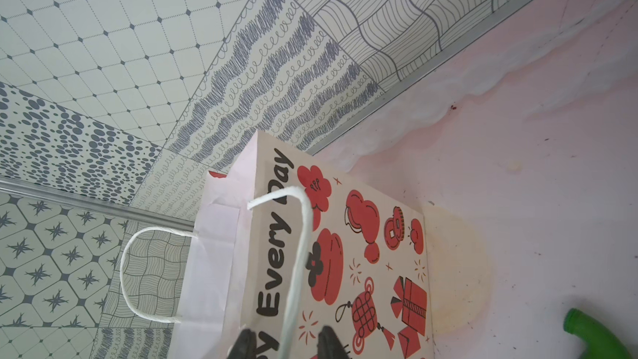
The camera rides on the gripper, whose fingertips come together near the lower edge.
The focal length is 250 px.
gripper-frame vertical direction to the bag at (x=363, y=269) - Down
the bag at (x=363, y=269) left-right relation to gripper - Right
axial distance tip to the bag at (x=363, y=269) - 12cm
